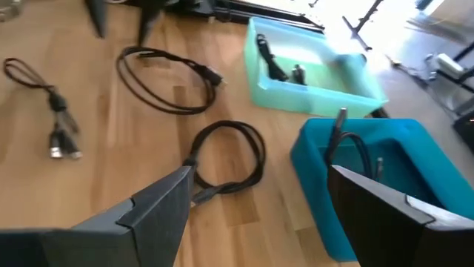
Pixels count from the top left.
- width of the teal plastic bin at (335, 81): 266 mm.
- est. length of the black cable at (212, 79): 163 mm.
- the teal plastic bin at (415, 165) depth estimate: 433 mm.
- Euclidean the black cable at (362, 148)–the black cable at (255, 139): 165 mm.
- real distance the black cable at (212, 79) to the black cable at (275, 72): 116 mm.
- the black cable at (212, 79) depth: 402 mm.
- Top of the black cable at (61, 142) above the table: 25 mm.
